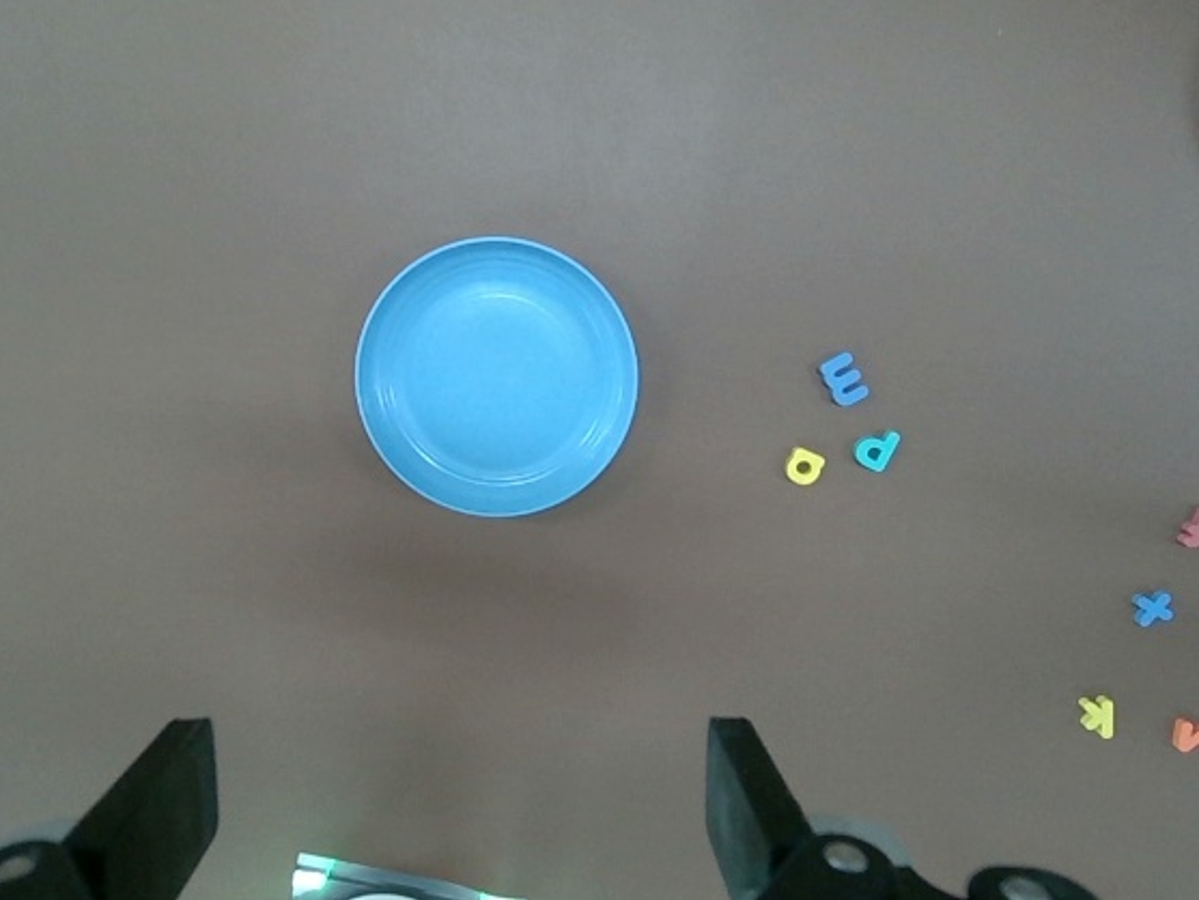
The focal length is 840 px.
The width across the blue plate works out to 19.6 centimetres.
